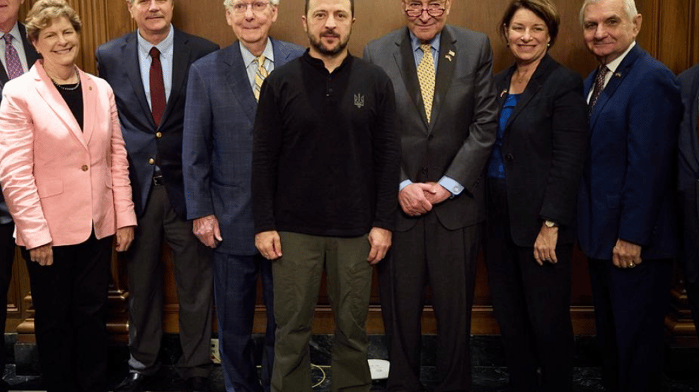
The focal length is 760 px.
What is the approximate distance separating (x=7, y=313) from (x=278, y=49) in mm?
2059

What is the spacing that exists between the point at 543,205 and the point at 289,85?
1080 millimetres

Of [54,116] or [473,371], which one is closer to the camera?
[54,116]

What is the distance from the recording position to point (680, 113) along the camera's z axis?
113 inches

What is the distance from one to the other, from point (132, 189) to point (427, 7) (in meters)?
1.51

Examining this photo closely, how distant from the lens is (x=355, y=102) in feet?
8.99

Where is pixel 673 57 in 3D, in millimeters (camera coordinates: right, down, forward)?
(1574, -674, 3756)

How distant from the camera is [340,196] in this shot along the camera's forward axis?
2.74 meters

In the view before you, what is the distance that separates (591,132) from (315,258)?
1.18 meters

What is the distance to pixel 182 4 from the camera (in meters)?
3.83

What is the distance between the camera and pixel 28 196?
2.75 m

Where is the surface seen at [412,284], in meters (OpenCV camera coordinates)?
(0.25, 0.36, 3.10)

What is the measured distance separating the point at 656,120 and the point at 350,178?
3.75ft

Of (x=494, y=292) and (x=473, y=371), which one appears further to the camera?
(x=473, y=371)

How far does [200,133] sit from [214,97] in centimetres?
15

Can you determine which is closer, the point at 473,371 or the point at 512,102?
the point at 512,102

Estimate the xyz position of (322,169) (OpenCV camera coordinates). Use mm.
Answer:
(-96, -94, 2727)

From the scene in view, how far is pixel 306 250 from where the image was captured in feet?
9.14

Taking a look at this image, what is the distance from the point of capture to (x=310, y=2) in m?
2.71

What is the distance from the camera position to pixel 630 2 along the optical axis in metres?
2.96

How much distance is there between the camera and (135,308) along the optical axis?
349cm
